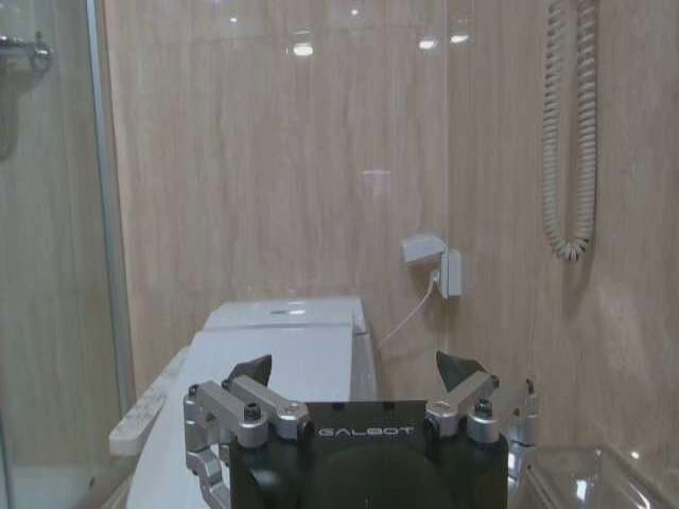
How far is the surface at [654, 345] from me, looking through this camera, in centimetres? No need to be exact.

33 centimetres, roughly.

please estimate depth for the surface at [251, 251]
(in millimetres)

It's about 1107 millimetres away.

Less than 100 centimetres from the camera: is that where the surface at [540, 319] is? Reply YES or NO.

YES

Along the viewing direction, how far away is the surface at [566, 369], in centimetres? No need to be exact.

48 centimetres, roughly.

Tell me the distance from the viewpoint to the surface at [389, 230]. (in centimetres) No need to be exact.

I'd estimate 106 centimetres.

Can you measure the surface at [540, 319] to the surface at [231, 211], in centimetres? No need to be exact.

The distance is about 90 centimetres.

